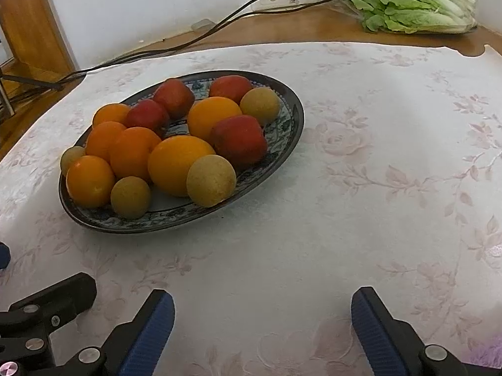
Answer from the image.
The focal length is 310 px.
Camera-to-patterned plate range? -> 16.4 centimetres
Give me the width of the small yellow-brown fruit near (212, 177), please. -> 2.4 centimetres
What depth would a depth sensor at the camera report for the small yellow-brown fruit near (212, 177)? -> 13.6 centimetres
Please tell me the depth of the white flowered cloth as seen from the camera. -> 16.0 centimetres
